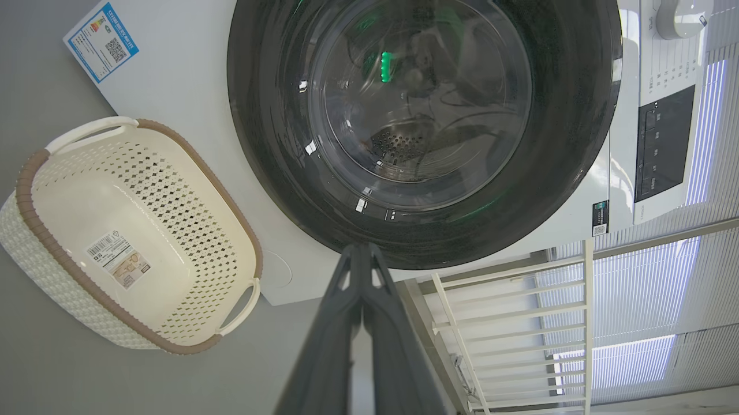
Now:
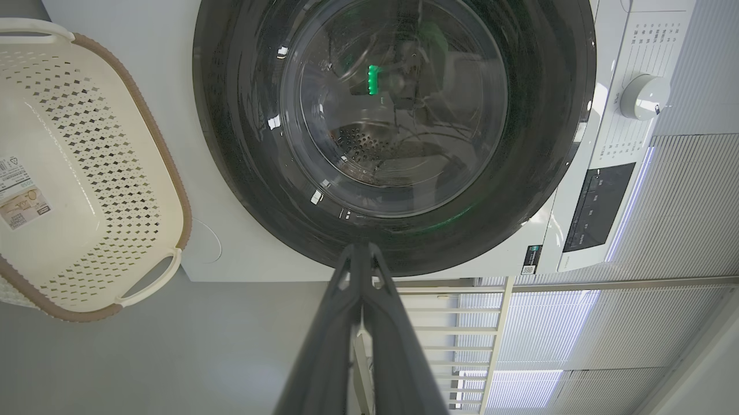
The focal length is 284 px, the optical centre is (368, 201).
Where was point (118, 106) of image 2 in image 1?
[183, 170]
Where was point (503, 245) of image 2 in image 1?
[564, 209]
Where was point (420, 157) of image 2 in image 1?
[455, 142]
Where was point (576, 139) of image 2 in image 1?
[615, 79]
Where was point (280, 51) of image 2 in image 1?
[301, 85]
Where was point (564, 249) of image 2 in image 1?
[636, 198]
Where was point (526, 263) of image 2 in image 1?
[596, 222]
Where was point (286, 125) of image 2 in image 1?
[321, 147]
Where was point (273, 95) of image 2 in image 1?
[305, 126]
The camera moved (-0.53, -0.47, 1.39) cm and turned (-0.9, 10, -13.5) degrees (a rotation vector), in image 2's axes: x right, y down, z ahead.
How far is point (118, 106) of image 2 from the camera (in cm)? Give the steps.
Same point in image 1: (183, 170)
Lens distortion: too large to triangulate
Depth ~ 35.0 cm
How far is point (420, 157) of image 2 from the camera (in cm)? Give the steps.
Same point in image 1: (455, 142)
Lens distortion: small
Corrected for the turn = (455, 142) rotated by (0.9, -10, 13.5) degrees = (415, 155)
Disparity in x = 415 - 420 = -5 px, too small to triangulate
Depth ~ 40.8 cm
